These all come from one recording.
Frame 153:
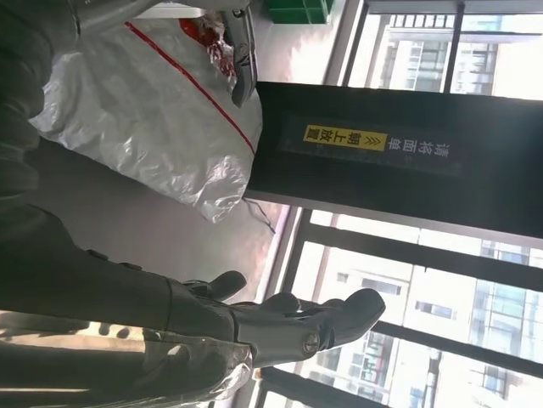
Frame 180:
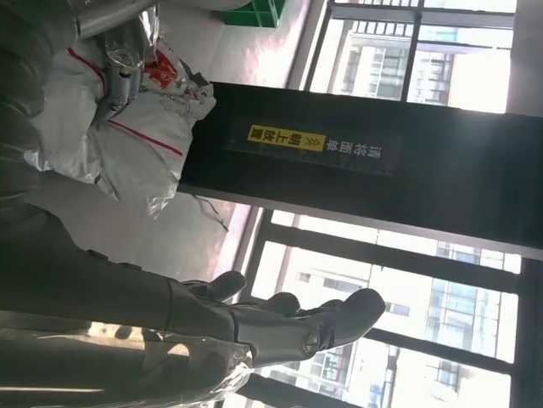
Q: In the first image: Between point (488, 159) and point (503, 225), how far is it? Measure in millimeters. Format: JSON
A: {"answer_mm": 64}
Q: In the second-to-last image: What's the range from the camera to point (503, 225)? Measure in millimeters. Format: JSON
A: {"answer_mm": 315}
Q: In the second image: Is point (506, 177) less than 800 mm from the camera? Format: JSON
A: {"answer": true}
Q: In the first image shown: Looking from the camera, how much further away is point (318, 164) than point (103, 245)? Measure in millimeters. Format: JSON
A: {"answer_mm": 70}
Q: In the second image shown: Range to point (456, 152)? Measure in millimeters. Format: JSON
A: {"answer_mm": 359}
